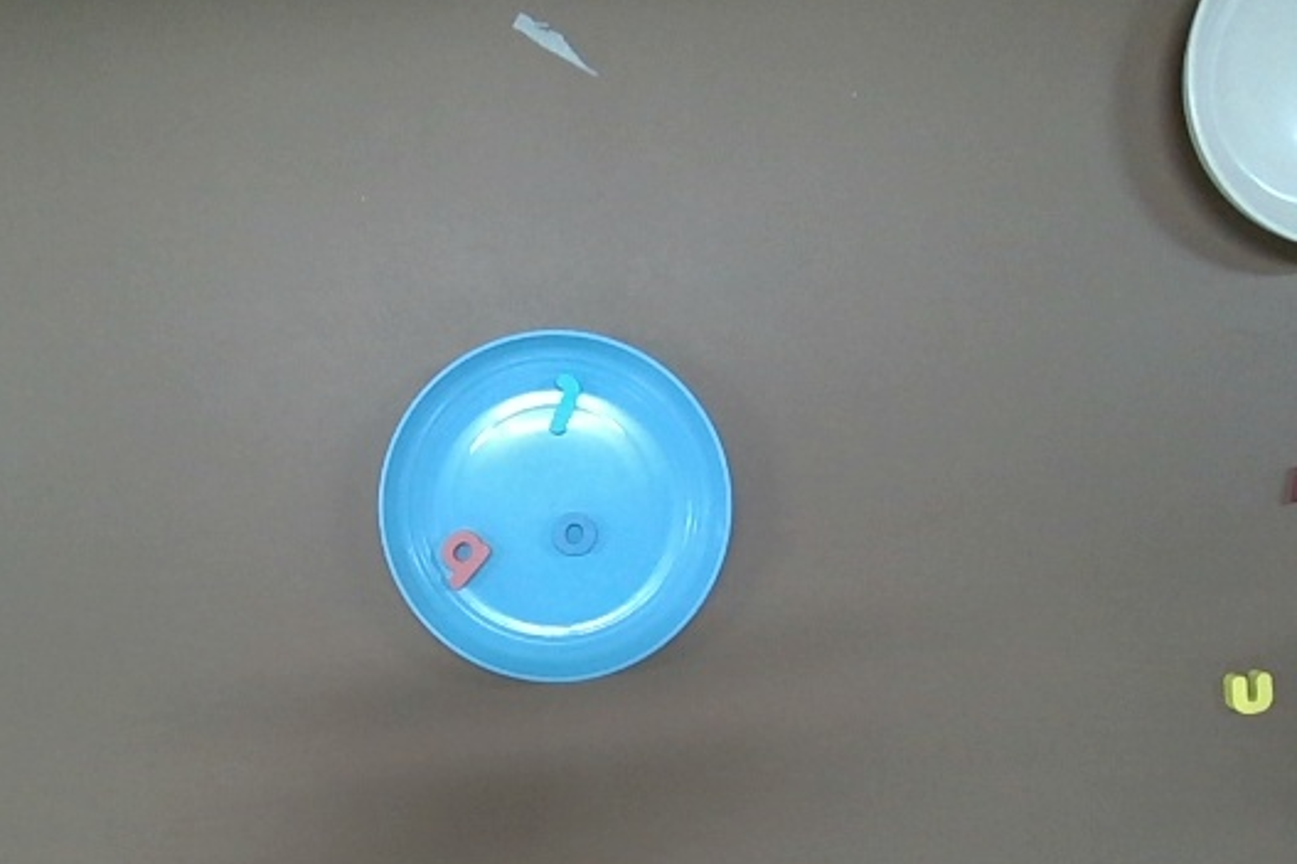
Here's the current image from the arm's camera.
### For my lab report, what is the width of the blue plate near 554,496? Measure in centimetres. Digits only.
19.7

